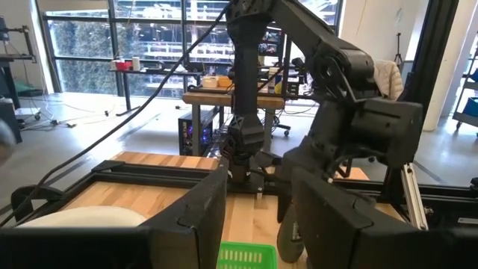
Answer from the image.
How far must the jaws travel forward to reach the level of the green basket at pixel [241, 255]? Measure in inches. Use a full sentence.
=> To be level with the green basket at pixel [241, 255], the gripper must still advance 7.0 inches.
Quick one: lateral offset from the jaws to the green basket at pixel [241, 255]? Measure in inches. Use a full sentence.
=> In the left-right direction, the green basket at pixel [241, 255] is displaced from the claw by 0.4 inches left.
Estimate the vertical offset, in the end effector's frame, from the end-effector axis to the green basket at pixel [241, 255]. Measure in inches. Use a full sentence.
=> In end-effector coordinates, the vertical delta from the gripper's pointing axis to the green basket at pixel [241, 255] is 9.1 inches down.
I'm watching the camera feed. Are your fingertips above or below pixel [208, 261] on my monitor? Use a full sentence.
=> In the camera image, the fingertips are above pixel [208, 261].
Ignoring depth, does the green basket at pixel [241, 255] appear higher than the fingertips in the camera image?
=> No.
